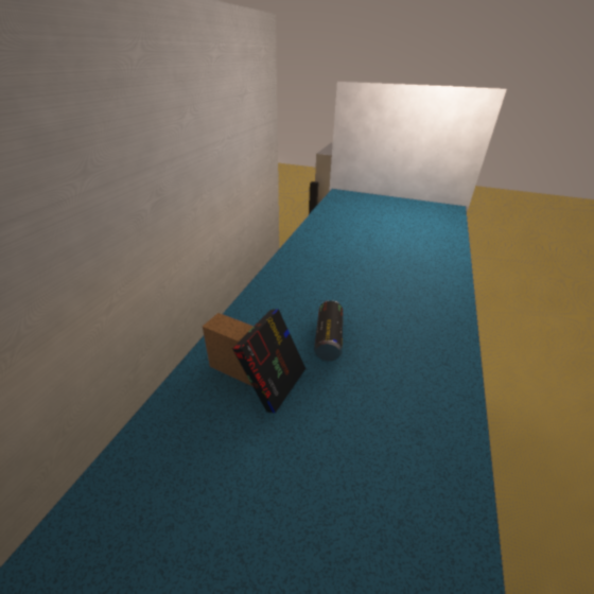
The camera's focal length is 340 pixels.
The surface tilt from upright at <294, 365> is 26°.
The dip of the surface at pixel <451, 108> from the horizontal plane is 90°.
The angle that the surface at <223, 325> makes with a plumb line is 90°.
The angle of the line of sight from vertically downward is 54°.
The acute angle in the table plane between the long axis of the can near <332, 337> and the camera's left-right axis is 83°.
